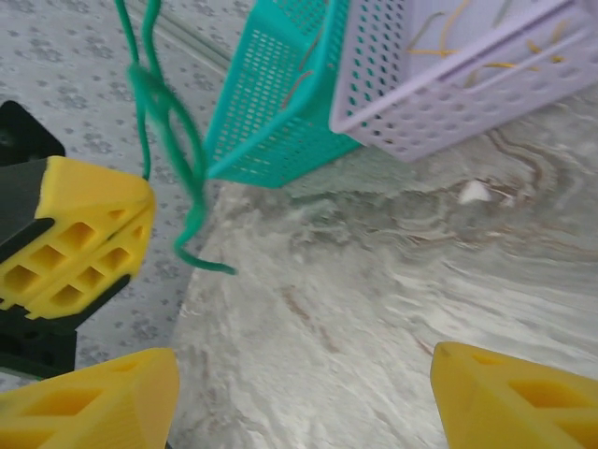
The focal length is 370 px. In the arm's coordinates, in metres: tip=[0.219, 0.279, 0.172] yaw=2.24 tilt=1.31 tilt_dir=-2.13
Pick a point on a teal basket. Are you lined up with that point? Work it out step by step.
Teal basket: pixel (264, 144)
Spot straight below the gripper: (575, 433)
Offset right in the picture ≈ -0.119 m
Offset up in the picture ≈ 0.253 m
Picture right, in the arm's axes = (cos(yaw), sin(yaw)) = (cos(2.24), sin(2.24)) = (-0.620, 0.784)
Picture up, in the arm's axes = (-sin(yaw), cos(yaw)) = (-0.784, -0.620)
Move = offset right · picture right + offset up · picture up = -0.119 · (-0.620, 0.784) + 0.253 · (-0.784, -0.620) = (-0.125, -0.250) m
Goal = tip + move = (0.219, 0.279) + (-0.125, -0.250) = (0.094, 0.029) m
Length of the move = √((-0.125)² + (-0.250)²) = 0.280 m
Lined up (within 0.02 m)? 0.280 ≥ 0.02, so no
